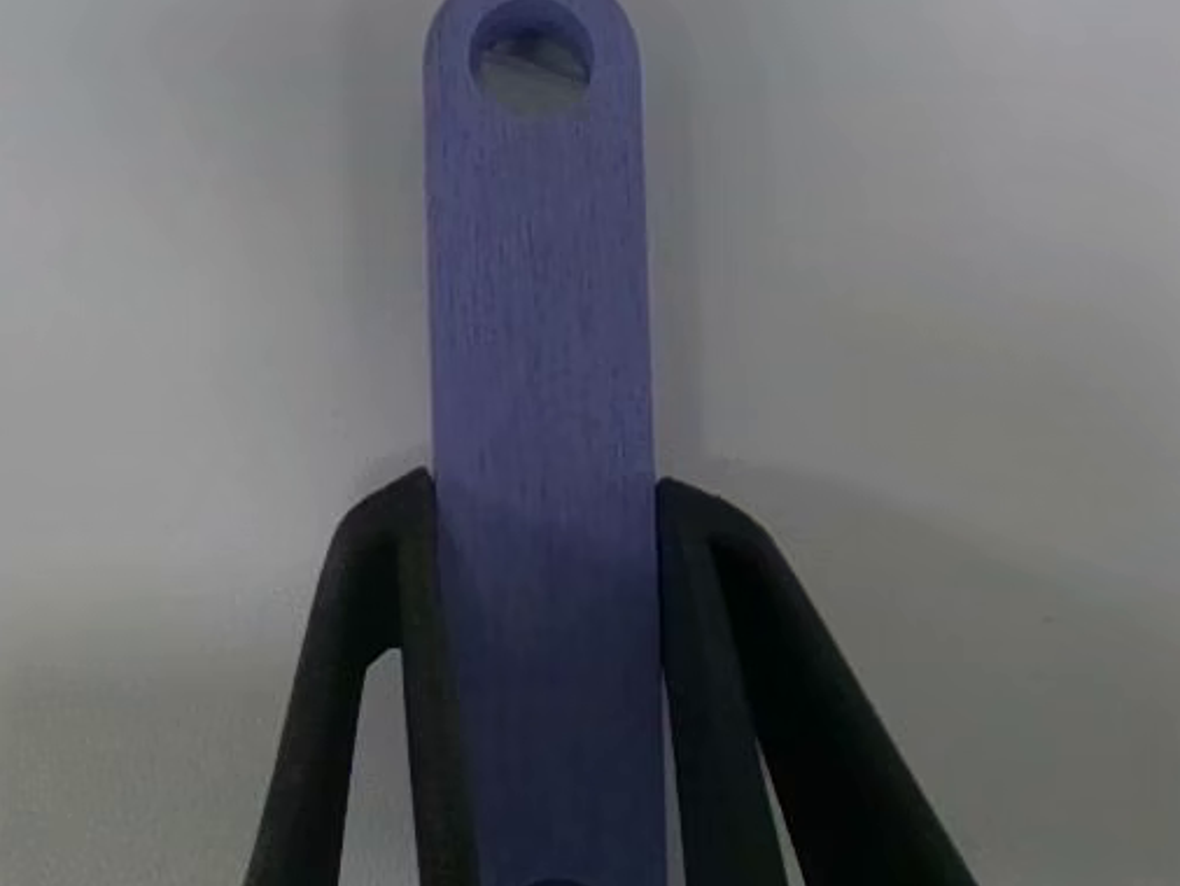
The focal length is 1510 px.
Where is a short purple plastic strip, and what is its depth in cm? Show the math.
Location: (600, 800)
Endpoints: (439, 508), (654, 501)
Apparent size = sqrt((654 - 439)**2 + (508 - 501)**2) = 215 px
Physical size ~ 1.6 cm
Distance from the camera = focal length * physical size / apparent size = 1510 * 1.6 / 215 = 11.2 cm
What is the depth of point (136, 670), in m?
0.13
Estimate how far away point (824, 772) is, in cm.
9.9
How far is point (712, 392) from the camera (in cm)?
12.9
